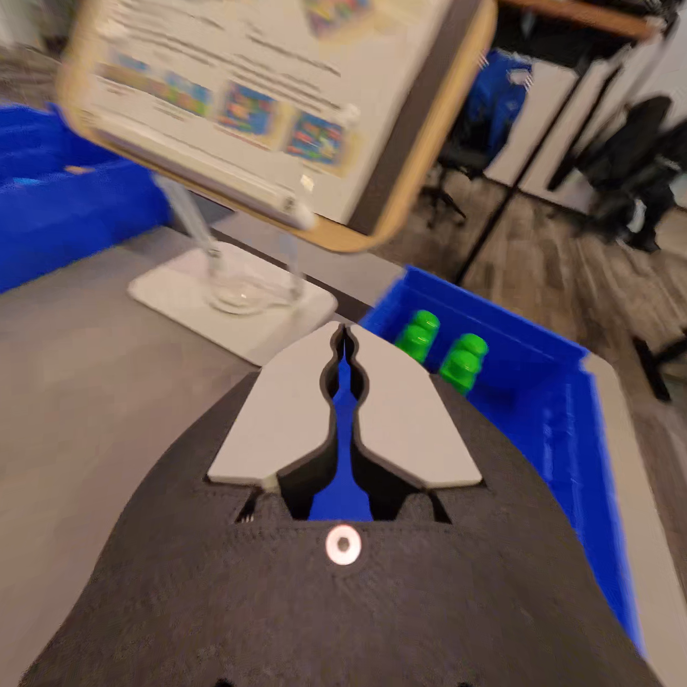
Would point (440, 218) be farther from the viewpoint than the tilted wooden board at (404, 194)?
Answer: yes
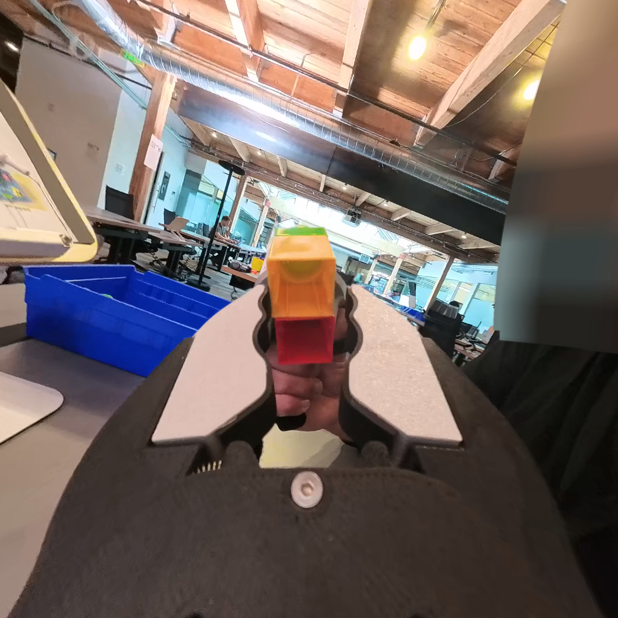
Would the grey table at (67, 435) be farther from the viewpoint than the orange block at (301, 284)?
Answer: yes
